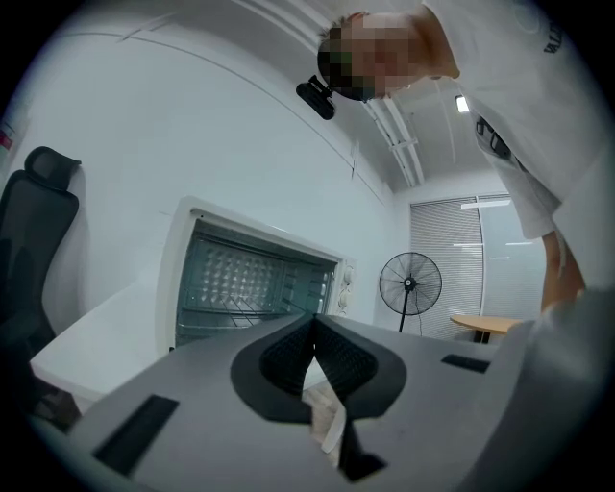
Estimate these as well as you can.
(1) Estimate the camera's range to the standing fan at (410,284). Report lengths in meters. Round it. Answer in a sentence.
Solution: The standing fan at (410,284) appears at a camera distance of 1.55m.
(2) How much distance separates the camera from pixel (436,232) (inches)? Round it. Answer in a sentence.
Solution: In camera coordinates, pixel (436,232) has a depth of 69in.
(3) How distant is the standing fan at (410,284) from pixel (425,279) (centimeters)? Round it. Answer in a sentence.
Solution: The real-world distance between pixel (425,279) and the standing fan at (410,284) is approximately 19cm.
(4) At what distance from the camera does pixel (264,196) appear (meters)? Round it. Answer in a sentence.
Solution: Pixel (264,196) appears at a camera distance of 0.81m.
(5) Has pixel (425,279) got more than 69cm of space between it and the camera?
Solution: yes
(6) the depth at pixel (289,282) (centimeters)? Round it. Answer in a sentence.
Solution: From where the picture was taken, pixel (289,282) is about 49cm away.
